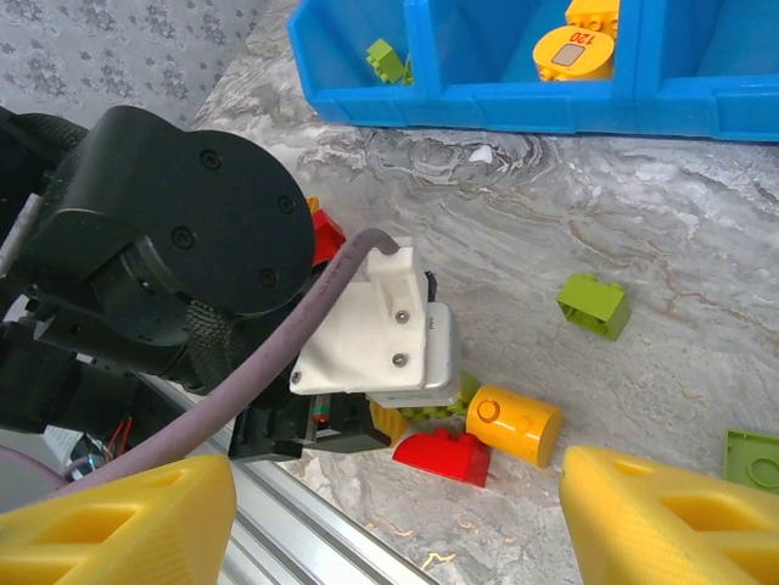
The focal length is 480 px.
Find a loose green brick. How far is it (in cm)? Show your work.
Location: (594, 305)
Edges: (562, 288), (628, 319)
Apparent size = sqrt((628 - 562)^2 + (319 - 288)^2) = 73 px
Actual size ≈ 4.1 cm
Distance = focal length * actual size / apparent size = 480 * 4.1 / 73 = 27.0 cm
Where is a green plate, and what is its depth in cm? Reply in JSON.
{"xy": [755, 457], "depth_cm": 21.5}
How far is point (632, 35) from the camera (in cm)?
26.0
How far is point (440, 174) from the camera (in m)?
0.41
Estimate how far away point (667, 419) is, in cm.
24.6
